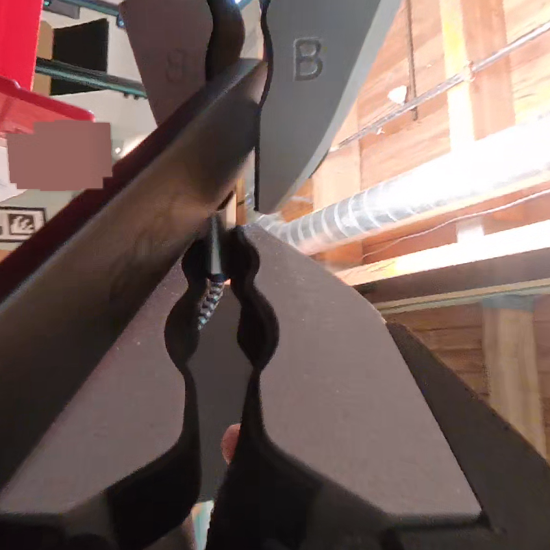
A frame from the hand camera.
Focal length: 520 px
Tell me the distance between the camera and the spot at 98,86. (in cm)
It's roughly 160.9 centimetres from the lens.
Give an estimate of the distance between the spot at 467,315 and the hub at 3,326. (in cm)
Somewhere around 338.4 centimetres.
please estimate depth for the hub at 3,326
(in cm)
Depth: 5.9 centimetres.
Which lies at a shorter distance from the camera: the spot at 28,471 or the spot at 304,47?
Should be the spot at 28,471.
